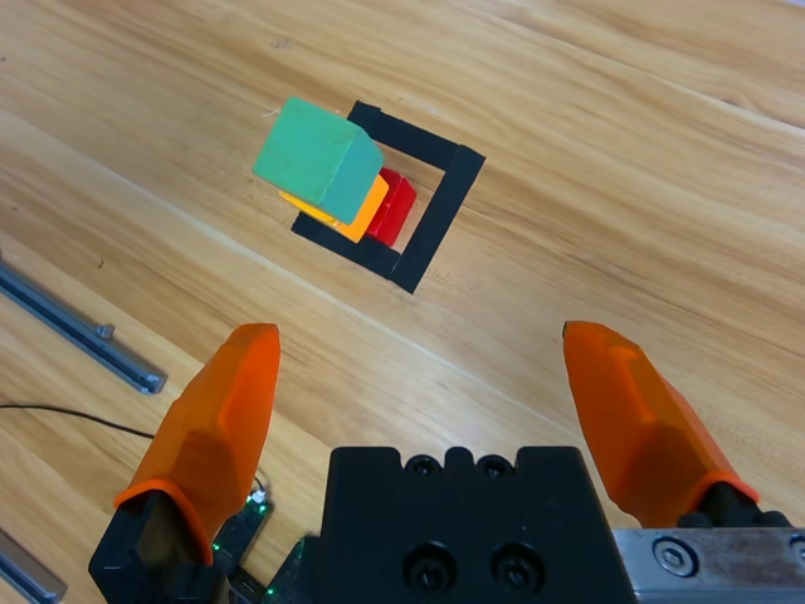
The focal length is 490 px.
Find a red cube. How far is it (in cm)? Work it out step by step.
Pixel: (384, 229)
Edges: (384, 243), (400, 174)
Span in pixels = √((400 - 384)² + (243 - 174)²) = 71 px
Real span ≈ 4.5 cm
Depth = focal length × real span / span in pixels = 490 × 4.5 / 71 = 31.1 cm
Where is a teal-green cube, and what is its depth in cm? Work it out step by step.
Pixel: (320, 157)
Edges: (271, 132), (371, 185)
Span in pixels = √((371 - 271)² + (185 - 132)²) = 113 px
Real span ≈ 5.2 cm
Depth = focal length × real span / span in pixels = 490 × 5.2 / 113 = 22.5 cm
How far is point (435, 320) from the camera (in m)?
0.326
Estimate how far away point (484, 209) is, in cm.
32.2
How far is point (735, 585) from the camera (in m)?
0.069
